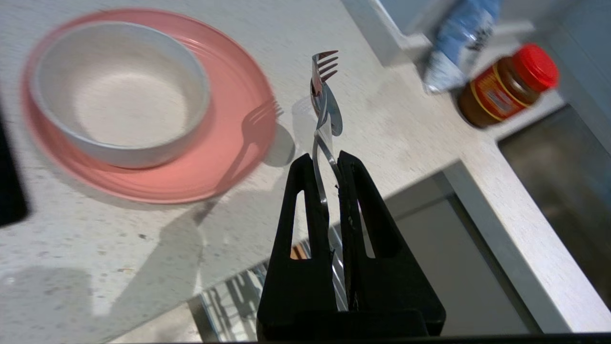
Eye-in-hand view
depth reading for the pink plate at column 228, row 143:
0.298m.
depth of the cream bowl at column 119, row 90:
0.278m.
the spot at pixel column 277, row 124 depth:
0.339m.
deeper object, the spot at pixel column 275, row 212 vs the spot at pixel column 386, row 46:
The spot at pixel column 386, row 46.
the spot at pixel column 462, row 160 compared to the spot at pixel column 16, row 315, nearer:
The spot at pixel column 16, row 315.
